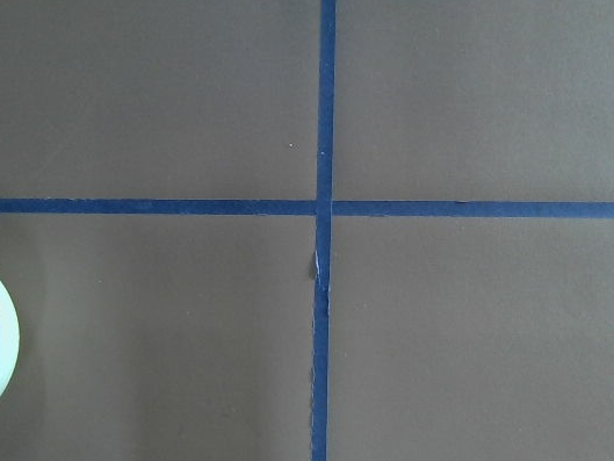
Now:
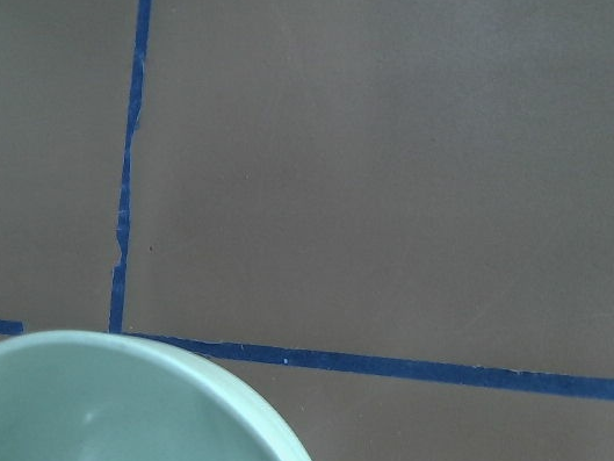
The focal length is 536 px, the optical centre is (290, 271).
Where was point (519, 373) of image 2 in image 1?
[75, 200]
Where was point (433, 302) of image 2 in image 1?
[16, 154]
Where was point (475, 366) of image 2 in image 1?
[46, 198]
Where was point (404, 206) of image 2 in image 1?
out of view
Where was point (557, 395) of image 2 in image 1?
[100, 213]
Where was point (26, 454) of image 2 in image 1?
out of view
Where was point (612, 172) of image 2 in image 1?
[131, 56]
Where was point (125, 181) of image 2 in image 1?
out of view
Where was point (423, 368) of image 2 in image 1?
[11, 203]
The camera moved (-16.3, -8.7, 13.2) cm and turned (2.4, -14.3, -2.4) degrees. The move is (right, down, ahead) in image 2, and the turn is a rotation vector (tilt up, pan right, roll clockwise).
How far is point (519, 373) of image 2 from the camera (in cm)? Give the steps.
Match in image 1: (75, 200)
Lens distortion: small
With the camera's turn undone = (75, 200) rotated by (-2.4, 14.3, 2.4) degrees = (222, 221)
Disparity in x = 222 − 519 = -297 px
Pixels from centre = 222 − 290 = -68 px
Depth = (focal length × move right − pixels from centre × move ahead) / disparity = (536 × (-16.3) − (-68) × 13.2) / (-297) = (-8736.8 − (-897.6)) / (-297) = -7839.2 / (-297) = 26.4 cm
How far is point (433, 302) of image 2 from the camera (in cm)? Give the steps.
Match in image 1: (16, 154)
Lens distortion: small
With the camera's turn undone = (16, 154) rotated by (-2.4, 14.3, 2.4) degrees = (174, 179)
Disparity in x = 174 − 433 = -259 px
Pixels from centre = 174 − 290 = -116 px
Depth = (focal length × move right − pixels from centre × move ahead) / disparity = (536 × (-16.3) − (-116) × 13.2) / (-259) = (-8736.8 − (-1531.2)) / (-259) = -7205.6 / (-259) = 27.8 cm
